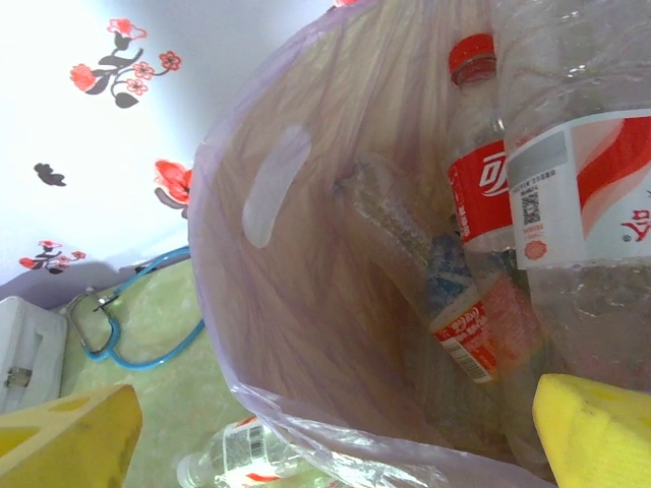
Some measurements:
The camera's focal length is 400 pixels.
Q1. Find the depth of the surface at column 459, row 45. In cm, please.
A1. 24.5 centimetres

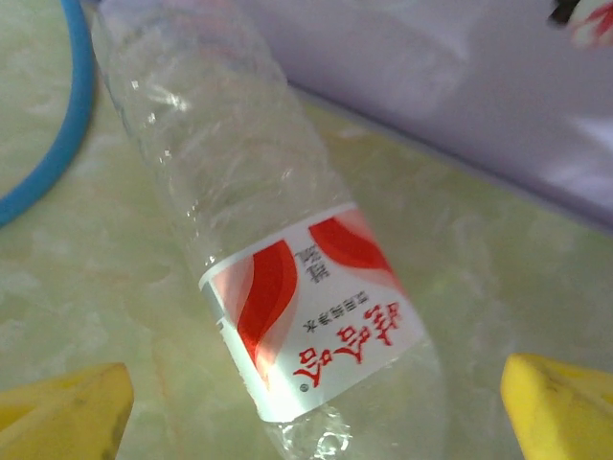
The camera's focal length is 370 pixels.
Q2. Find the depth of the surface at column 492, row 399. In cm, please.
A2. 17.4 centimetres

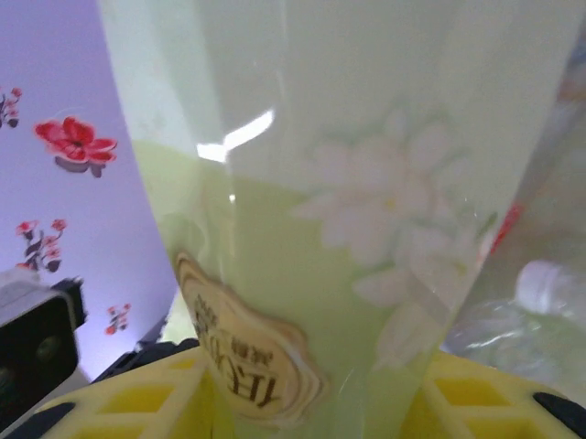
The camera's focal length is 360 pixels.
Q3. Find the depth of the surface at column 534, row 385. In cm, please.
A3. 6.5 centimetres

